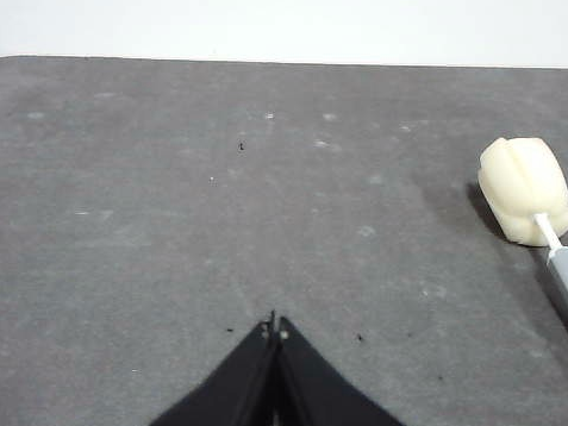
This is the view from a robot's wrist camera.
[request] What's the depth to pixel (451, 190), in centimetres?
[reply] 45.2 cm or so.
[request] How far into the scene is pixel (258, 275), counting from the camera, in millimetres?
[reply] It's about 343 mm away.
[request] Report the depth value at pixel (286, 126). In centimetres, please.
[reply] It's about 55.2 cm away.
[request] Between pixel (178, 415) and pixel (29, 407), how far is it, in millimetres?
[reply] ~202 mm
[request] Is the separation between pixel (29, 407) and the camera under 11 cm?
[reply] No
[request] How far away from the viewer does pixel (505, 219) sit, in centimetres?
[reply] Around 38.2 cm.
